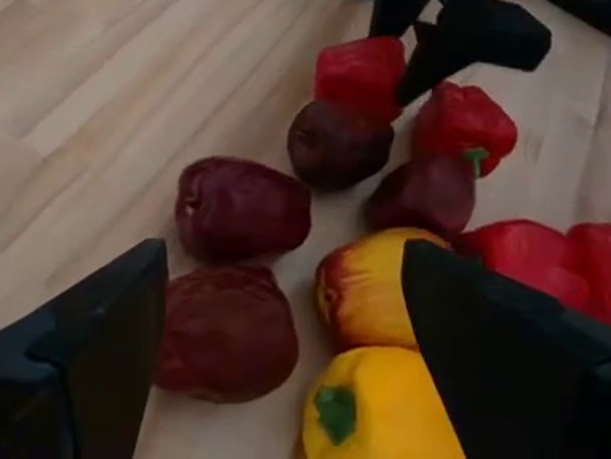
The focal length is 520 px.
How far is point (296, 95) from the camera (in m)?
0.43
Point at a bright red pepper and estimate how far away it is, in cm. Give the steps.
Location: (359, 69)
Edge pixels: (315, 73), (400, 79)
Apparent size = √((400 - 315)² + (79 - 73)²) = 85 px
True size ≈ 6.0 cm
Distance = focal length × true size / apparent size = 520 × 6.0 / 85 = 36.7 cm
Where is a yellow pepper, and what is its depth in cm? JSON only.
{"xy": [373, 408], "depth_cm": 25.3}
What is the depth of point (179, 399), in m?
0.29
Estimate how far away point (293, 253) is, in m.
0.36
